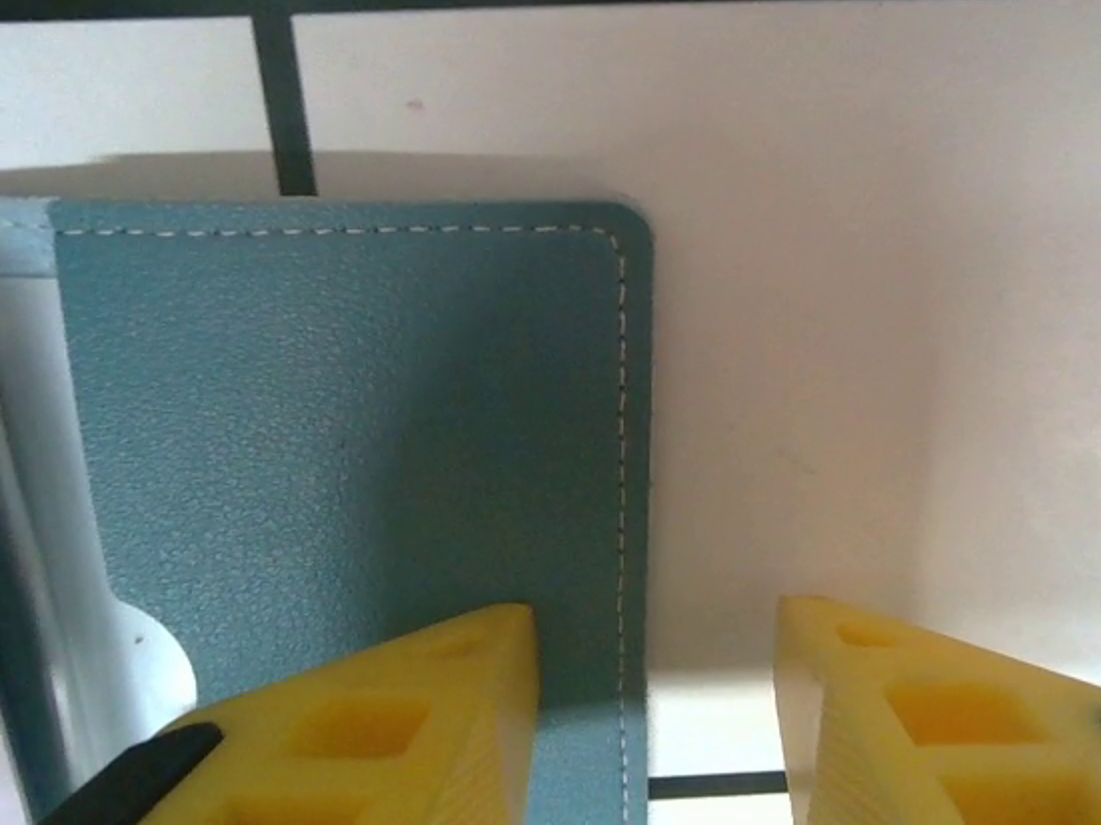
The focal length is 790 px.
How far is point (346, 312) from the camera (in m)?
0.083
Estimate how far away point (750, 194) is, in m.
0.083
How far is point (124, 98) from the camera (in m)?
0.078
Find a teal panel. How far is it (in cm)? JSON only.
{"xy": [342, 428], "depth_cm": 8.7}
